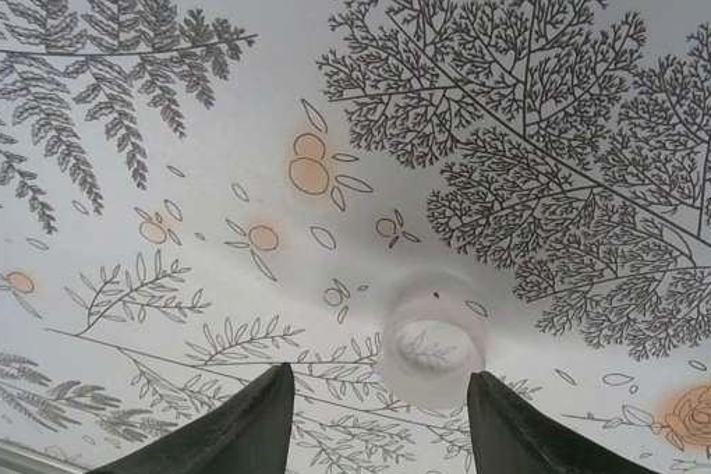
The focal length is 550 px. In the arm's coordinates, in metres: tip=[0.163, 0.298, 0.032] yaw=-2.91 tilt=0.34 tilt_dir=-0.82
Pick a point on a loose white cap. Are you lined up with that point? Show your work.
Loose white cap: pixel (432, 346)
Where the gripper would land: (393, 331)
Error right in the image: about 0.012 m
Error up in the image: about -0.004 m
Image right, in the arm's axes = (cos(yaw), sin(yaw)) = (cos(-2.91), sin(-2.91)) = (-0.973, -0.230)
Image up, in the arm's axes = (-sin(yaw), cos(yaw)) = (0.230, -0.973)
Move = error right * image right + error up * image up = 0.012 * (-0.973, -0.230) + (-0.004) * (0.230, -0.973) = (-0.013, 0.001) m
Target = tip + move = (0.163, 0.298) + (-0.013, 0.001) = (0.150, 0.299) m
Distance to move = sqrt((-0.013)^2 + 0.001^2) = 0.013 m
Lined up (within 0.02 m)? 0.013 < 0.02, so yes
